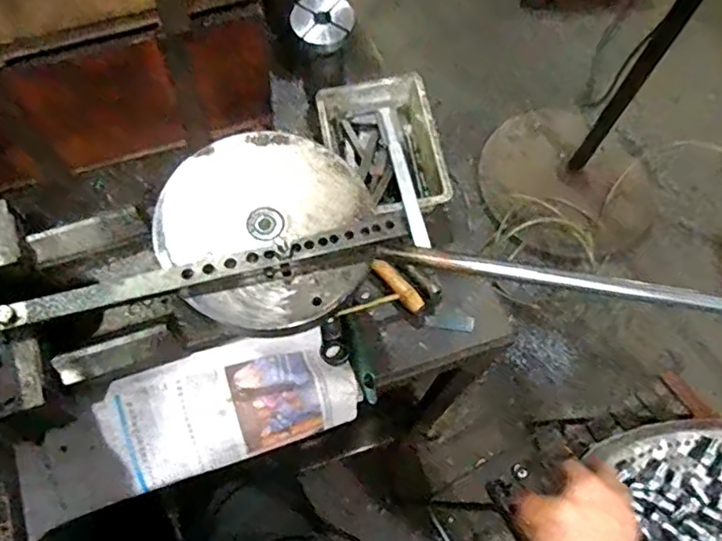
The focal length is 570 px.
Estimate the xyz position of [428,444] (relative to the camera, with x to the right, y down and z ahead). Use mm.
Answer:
(147, 389, 1240)

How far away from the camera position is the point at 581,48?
6.192 ft

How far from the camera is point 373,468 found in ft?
4.027

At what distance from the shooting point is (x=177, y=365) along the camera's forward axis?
53.8 centimetres

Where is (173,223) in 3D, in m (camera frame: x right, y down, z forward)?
(-0.164, -0.039, 0.493)

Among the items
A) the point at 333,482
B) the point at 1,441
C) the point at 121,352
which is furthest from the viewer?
the point at 333,482

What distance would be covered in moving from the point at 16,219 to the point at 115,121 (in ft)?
0.587

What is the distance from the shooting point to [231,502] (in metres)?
0.559

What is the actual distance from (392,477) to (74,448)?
0.836 meters

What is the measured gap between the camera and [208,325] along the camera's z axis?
0.488 m

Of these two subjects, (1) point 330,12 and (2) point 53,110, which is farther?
(1) point 330,12

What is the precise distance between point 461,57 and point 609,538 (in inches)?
70.90

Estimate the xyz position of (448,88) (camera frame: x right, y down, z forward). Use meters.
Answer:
(0.269, -0.565, 1.933)

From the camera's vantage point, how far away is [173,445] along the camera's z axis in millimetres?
529

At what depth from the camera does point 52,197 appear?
661 mm

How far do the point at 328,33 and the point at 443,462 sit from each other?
89.3 cm

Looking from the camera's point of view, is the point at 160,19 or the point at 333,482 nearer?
the point at 160,19

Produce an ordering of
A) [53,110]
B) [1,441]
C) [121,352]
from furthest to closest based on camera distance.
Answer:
[53,110]
[121,352]
[1,441]

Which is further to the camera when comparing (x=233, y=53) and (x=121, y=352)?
(x=233, y=53)

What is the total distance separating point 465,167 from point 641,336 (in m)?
0.731

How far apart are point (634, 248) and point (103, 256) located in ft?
4.524

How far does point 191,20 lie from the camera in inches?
22.03

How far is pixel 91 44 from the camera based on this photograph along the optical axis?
1.792 feet
